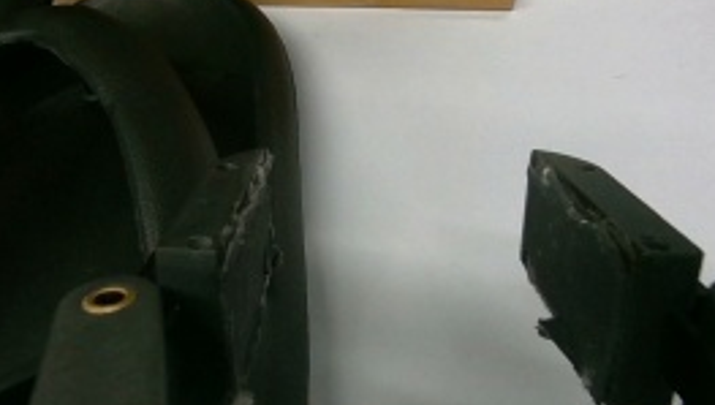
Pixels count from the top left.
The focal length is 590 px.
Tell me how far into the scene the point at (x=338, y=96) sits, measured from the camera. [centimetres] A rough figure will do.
approximately 20 cm
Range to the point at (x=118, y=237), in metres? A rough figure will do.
approximately 0.18 m
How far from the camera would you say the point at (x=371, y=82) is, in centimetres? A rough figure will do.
approximately 20 cm
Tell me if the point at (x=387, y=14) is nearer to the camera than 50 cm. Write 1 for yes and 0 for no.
1
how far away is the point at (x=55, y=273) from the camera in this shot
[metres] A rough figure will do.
approximately 0.17 m
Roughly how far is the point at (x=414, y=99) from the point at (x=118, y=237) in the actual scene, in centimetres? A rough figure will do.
approximately 10 cm
